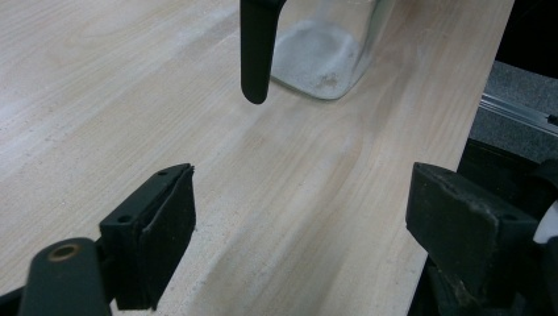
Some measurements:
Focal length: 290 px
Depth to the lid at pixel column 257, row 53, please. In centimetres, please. 13.0 centimetres
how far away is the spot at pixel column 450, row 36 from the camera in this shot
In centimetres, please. 22.8 centimetres
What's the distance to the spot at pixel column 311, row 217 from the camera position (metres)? 0.140 metres
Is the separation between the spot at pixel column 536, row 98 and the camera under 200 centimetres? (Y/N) Y
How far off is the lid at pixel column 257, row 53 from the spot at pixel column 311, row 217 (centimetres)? 8.2 centimetres
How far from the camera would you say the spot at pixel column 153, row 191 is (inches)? 3.0 inches
